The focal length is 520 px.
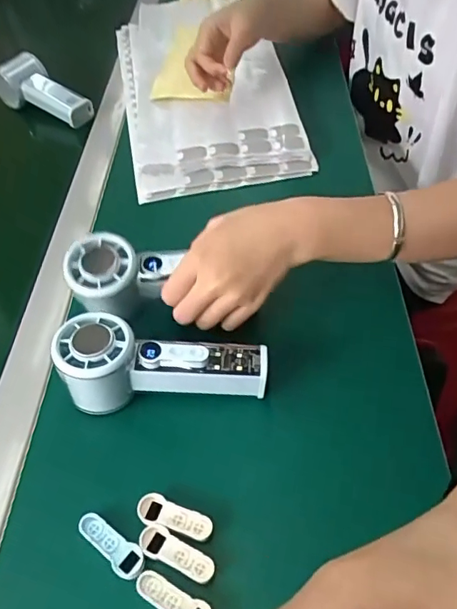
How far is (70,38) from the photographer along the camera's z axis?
4.033ft

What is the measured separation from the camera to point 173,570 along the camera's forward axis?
0.312 meters

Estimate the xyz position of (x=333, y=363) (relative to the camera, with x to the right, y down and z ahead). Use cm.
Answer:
(9.5, 5.4, 46.9)

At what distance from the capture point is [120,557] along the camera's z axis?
320 millimetres

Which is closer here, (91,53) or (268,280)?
(268,280)

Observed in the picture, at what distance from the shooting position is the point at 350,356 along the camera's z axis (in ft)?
1.532

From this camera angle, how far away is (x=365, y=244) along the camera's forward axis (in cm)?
40.2

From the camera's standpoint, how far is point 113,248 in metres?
0.413

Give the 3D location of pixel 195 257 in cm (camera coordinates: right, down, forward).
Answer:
(-2.5, -3.5, 38.3)

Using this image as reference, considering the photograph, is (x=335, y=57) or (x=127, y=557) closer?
(x=127, y=557)

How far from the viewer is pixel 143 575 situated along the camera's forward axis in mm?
309

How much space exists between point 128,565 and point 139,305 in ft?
0.744

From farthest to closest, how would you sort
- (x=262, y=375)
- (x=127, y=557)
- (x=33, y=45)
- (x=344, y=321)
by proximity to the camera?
1. (x=33, y=45)
2. (x=344, y=321)
3. (x=262, y=375)
4. (x=127, y=557)

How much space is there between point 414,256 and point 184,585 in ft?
0.970

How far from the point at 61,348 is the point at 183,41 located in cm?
67.0

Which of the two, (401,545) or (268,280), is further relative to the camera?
(268,280)

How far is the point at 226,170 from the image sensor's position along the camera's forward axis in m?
0.580

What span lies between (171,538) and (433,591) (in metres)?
0.199

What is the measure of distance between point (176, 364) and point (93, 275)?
0.099m

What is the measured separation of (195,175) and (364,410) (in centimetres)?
31.2

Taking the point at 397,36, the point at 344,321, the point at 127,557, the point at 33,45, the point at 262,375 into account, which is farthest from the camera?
the point at 33,45

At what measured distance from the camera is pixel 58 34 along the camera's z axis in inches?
48.62

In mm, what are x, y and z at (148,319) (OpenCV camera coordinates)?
(-75, 14, 484)
